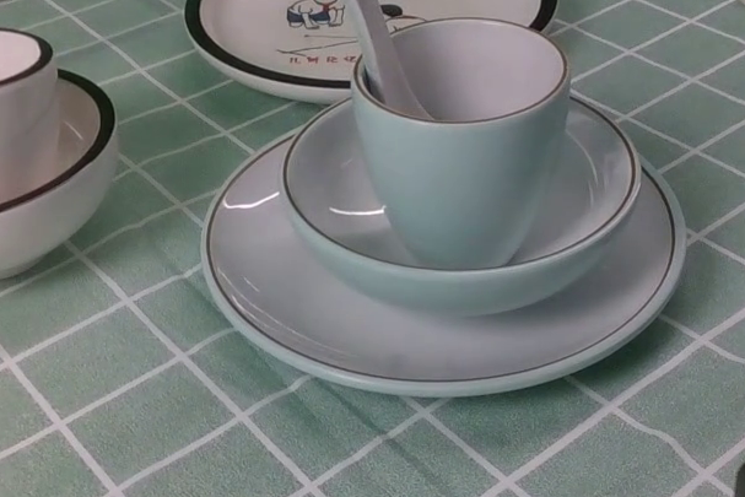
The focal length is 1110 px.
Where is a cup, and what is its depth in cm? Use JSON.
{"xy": [459, 163], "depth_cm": 35.7}
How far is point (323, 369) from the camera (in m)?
0.363
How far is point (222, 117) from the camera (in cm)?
53.0
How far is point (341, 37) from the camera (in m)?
0.572
